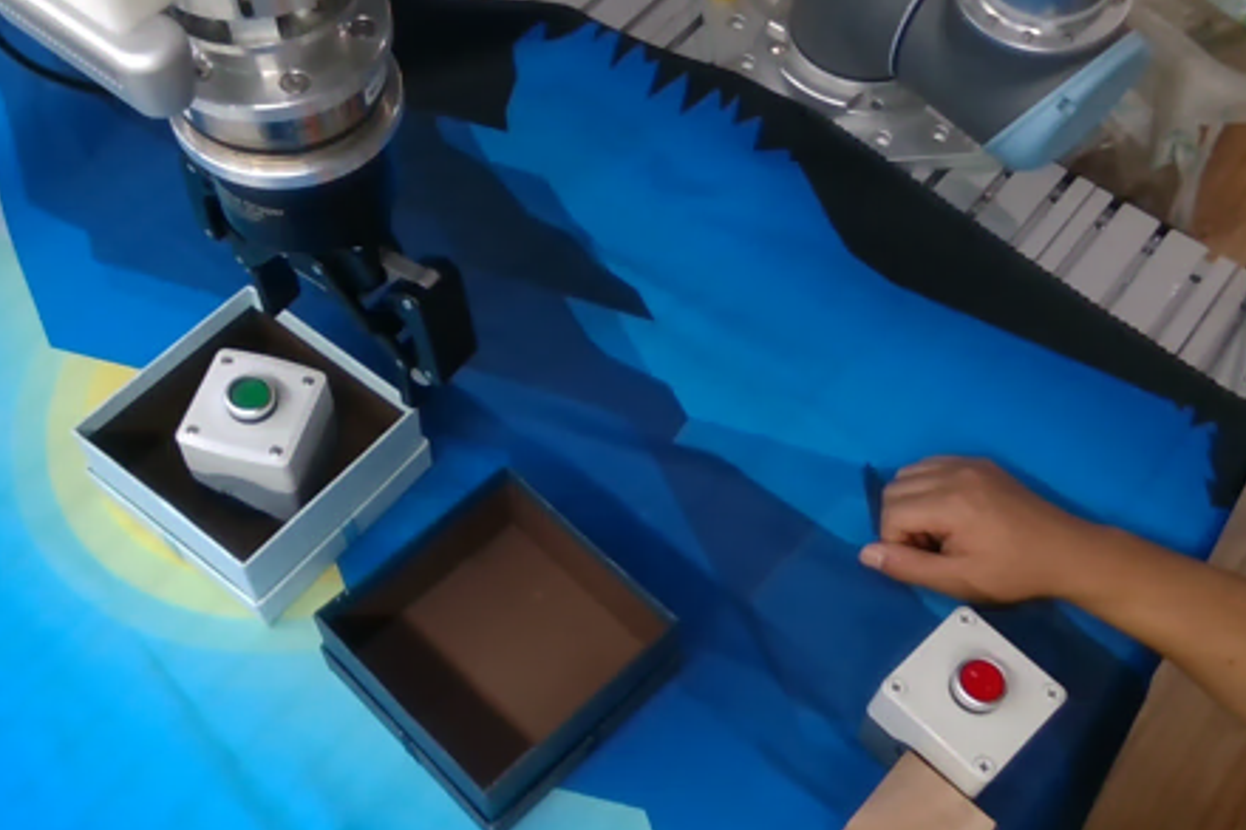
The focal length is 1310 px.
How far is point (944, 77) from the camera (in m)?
0.896
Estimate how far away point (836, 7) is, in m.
0.940
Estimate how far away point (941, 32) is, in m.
0.885
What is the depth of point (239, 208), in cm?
51.1
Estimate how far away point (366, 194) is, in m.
0.515
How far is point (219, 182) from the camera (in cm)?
50.9
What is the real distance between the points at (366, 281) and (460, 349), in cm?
5.2
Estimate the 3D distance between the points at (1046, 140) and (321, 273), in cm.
53.4
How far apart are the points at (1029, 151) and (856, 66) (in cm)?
16.4
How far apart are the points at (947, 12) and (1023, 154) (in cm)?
10.8
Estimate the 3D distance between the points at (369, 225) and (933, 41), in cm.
52.2
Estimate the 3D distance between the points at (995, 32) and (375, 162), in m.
0.492
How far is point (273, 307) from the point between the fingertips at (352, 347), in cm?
4.5
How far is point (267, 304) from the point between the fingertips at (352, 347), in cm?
4.7
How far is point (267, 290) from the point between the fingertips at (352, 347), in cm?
4.9
